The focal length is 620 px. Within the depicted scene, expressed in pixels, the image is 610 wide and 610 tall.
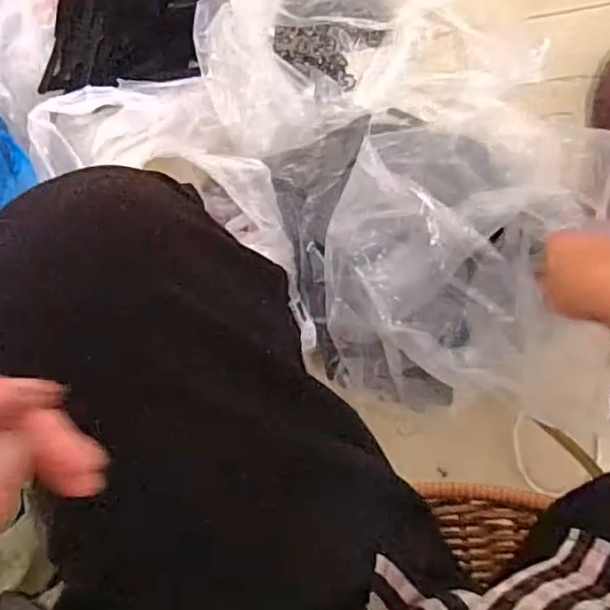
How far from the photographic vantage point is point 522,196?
0.557 m

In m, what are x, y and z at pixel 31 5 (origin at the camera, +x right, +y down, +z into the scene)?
(-0.317, -0.348, 0.654)

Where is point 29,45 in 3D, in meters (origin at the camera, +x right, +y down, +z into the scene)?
(-0.317, -0.299, 0.653)

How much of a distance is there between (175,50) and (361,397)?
0.439 meters

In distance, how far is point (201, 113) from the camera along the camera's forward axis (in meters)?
0.596

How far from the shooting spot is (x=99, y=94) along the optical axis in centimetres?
62.4

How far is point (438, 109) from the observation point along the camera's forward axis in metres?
0.644

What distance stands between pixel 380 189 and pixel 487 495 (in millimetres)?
260

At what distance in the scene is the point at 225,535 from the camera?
1.200 feet

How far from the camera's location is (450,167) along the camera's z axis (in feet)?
2.017

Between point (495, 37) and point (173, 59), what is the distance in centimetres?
36.3

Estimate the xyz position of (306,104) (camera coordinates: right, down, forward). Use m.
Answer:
(-0.001, -0.221, 0.659)

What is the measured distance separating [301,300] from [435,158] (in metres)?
0.195

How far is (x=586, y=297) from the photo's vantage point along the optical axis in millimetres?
441

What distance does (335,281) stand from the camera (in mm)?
576

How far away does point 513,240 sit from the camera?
24.15 inches

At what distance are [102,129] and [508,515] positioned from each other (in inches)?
19.76
